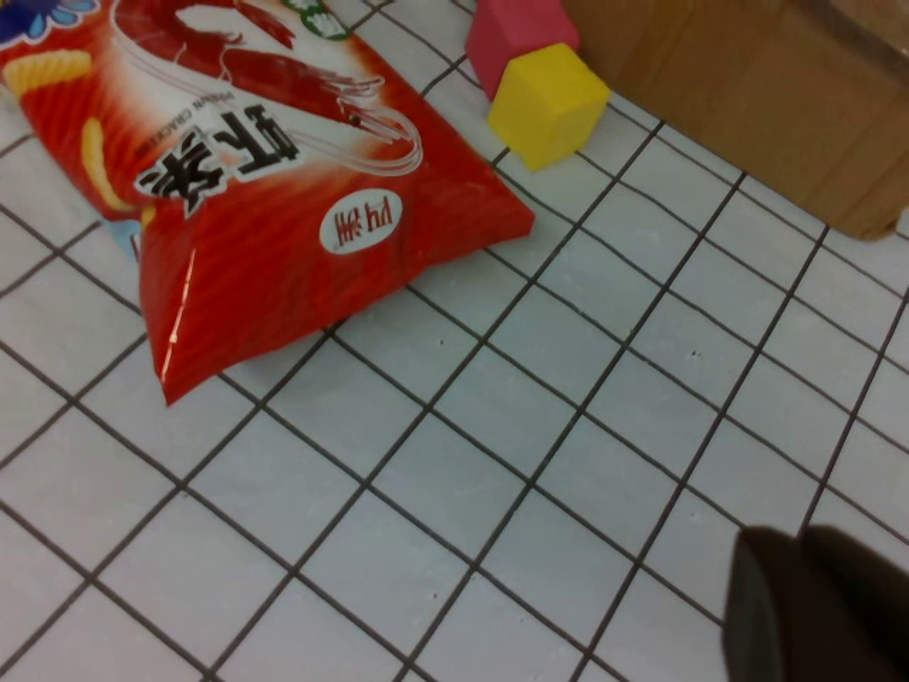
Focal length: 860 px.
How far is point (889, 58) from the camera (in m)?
0.341
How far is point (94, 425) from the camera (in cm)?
28.9
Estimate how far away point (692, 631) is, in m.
0.305
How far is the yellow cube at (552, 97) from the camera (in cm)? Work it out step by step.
Actual span ≈ 4.7 cm
Endpoints: (505, 143), (585, 67)
Span in the image = √((585 - 505)² + (143 - 67)²) = 110 px
Depth = focal length · actual span / span in the image = 860 · 4.7 / 110 = 36.7 cm
